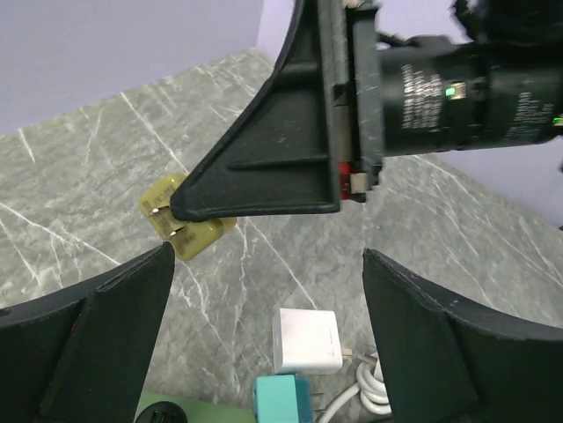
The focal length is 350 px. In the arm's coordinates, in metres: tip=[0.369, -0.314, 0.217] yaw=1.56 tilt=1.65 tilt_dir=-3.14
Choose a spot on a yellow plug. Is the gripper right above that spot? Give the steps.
Yellow plug: pixel (190, 238)
Where the gripper would land: (217, 394)
Gap right in the image: about -0.035 m
Gap up in the image: about 0.020 m
Image right, in the arm's axes = (cos(yaw), sin(yaw)) = (cos(1.56), sin(1.56)) = (0.011, 1.000)
Image up, in the arm's axes = (-sin(yaw), cos(yaw)) = (-1.000, 0.011)
Move = gap right * image right + gap up * image up = -0.035 * (0.011, 1.000) + 0.020 * (-1.000, 0.011) = (-0.020, -0.035) m
Target = tip + move = (0.369, -0.314) + (-0.020, -0.035) = (0.349, -0.349) m
Distance to move = sqrt((-0.020)^2 + (-0.035)^2) = 0.040 m
Lined up (within 0.02 m)? 0.040 >= 0.02, so no
